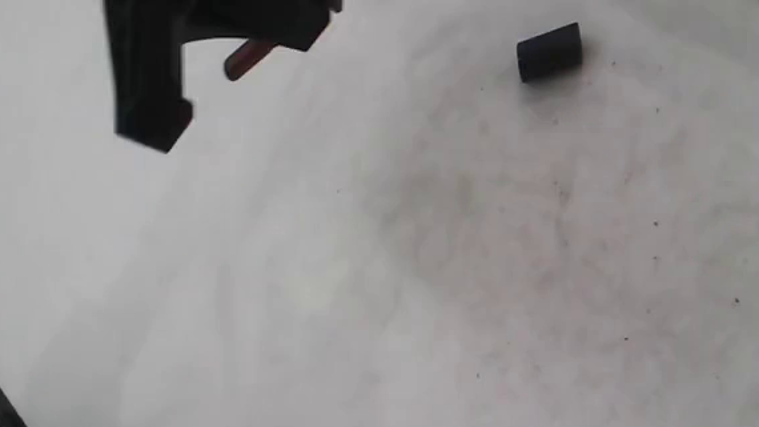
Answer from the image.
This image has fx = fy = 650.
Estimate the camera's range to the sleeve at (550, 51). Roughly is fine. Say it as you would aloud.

Thirty-three centimetres

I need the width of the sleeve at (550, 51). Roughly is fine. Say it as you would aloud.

Three centimetres

